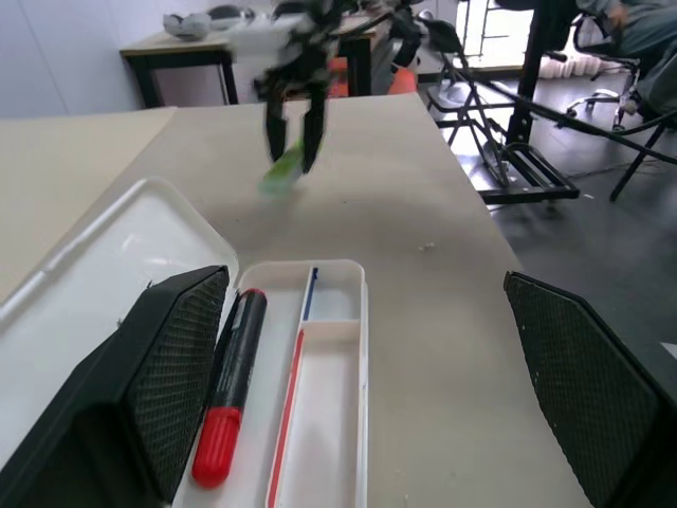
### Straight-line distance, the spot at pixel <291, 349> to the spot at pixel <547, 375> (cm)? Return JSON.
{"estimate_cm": 18.8}

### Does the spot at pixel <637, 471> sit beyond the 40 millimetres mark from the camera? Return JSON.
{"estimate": true}

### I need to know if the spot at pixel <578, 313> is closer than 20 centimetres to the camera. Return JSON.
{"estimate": true}

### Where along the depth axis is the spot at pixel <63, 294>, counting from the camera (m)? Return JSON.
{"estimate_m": 0.183}

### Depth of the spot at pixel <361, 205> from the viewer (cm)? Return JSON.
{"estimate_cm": 39.8}

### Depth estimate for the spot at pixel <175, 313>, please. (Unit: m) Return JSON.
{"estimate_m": 0.071}

